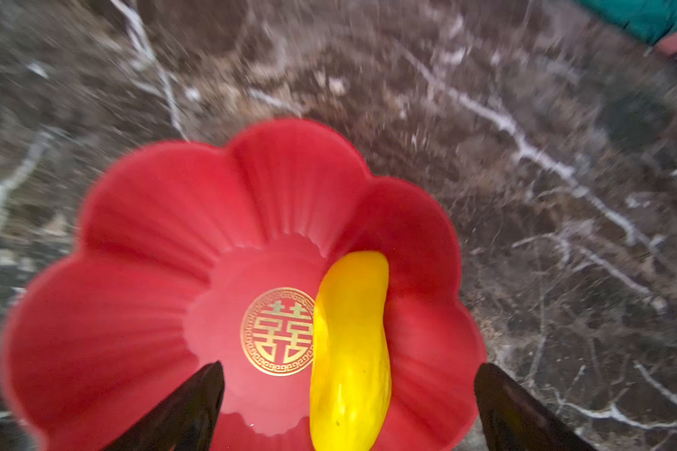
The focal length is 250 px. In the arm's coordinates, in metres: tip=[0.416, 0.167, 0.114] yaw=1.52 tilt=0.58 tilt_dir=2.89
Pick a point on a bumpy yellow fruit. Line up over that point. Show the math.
Bumpy yellow fruit: at (351, 365)
Where the gripper would land: (333, 334)
Error right in the image ≈ 0.010 m
Error up in the image ≈ -0.016 m
Image right, in the arm's axes = (cos(yaw), sin(yaw)) = (cos(1.52), sin(1.52)) = (0.051, 0.999)
Image up, in the arm's axes = (-sin(yaw), cos(yaw)) = (-0.999, 0.051)
Move = error right · image right + error up · image up = 0.010 · (0.051, 0.999) + (-0.016) · (-0.999, 0.051) = (0.016, 0.009) m
Goal = tip + move = (0.416, 0.167) + (0.016, 0.009) = (0.432, 0.176) m
Length of the move = √(0.016² + 0.009²) = 0.018 m
Lined up before the move (within 0.02 m)? 0.018 < 0.02, so yes
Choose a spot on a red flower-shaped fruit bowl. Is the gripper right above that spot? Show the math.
Red flower-shaped fruit bowl: at (213, 235)
Where the gripper would land: (333, 334)
Error right in the image ≈ -0.081 m
Error up in the image ≈ 0.055 m
Image right, in the arm's axes = (cos(yaw), sin(yaw)) = (cos(1.52), sin(1.52)) = (0.051, 0.999)
Image up, in the arm's axes = (-sin(yaw), cos(yaw)) = (-0.999, 0.051)
Move = error right · image right + error up · image up = -0.081 · (0.051, 0.999) + 0.055 · (-0.999, 0.051) = (-0.059, -0.078) m
Goal = tip + move = (0.416, 0.167) + (-0.059, -0.078) = (0.357, 0.089) m
Length of the move = √((-0.059)² + (-0.078)²) = 0.098 m
Lined up (within 0.02 m)? 0.098 ≥ 0.02, so no
